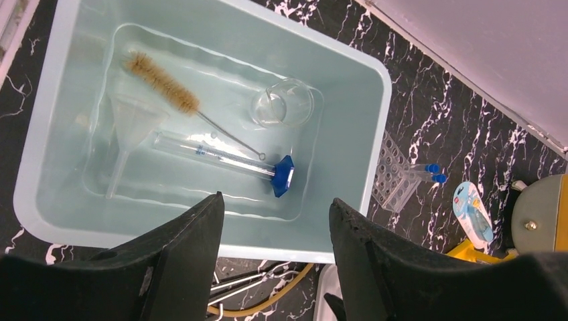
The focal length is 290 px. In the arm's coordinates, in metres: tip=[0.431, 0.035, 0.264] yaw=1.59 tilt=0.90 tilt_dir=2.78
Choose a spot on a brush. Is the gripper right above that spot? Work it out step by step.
Brush: at (140, 65)
Going straight down, the gripper lands at: (196, 167)
Offset right in the picture ≈ -0.062 m
Offset up in the picture ≈ 0.116 m
Picture right, in the arm's axes = (cos(yaw), sin(yaw)) = (cos(1.59), sin(1.59)) = (-0.019, 1.000)
Picture up, in the arm's axes = (-sin(yaw), cos(yaw)) = (-1.000, -0.019)
Move = offset right × picture right + offset up × picture up = -0.062 × (-0.019, 1.000) + 0.116 × (-1.000, -0.019) = (-0.115, -0.064) m
New position = tip + move = (0.431, 0.035) + (-0.115, -0.064) = (0.316, -0.029) m
Length of the move = √((-0.115)² + (-0.064)²) = 0.132 m
Lined up (within 0.02 m)? 0.132 ≥ 0.02, so no
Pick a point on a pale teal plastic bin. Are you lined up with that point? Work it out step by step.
Pale teal plastic bin: at (231, 47)
Going straight down, the gripper lands at: (196, 167)
Offset right in the picture ≈ 0.028 m
Offset up in the picture ≈ 0.132 m
Picture right, in the arm's axes = (cos(yaw), sin(yaw)) = (cos(1.59), sin(1.59)) = (-0.019, 1.000)
Picture up, in the arm's axes = (-sin(yaw), cos(yaw)) = (-1.000, -0.019)
Move = offset right × picture right + offset up × picture up = 0.028 × (-0.019, 1.000) + 0.132 × (-1.000, -0.019) = (-0.133, 0.025) m
New position = tip + move = (0.431, 0.035) + (-0.133, 0.025) = (0.298, 0.060) m
Length of the move = √((-0.133)² + 0.025²) = 0.135 m
Lined up (within 0.02 m)? 0.135 ≥ 0.02, so no
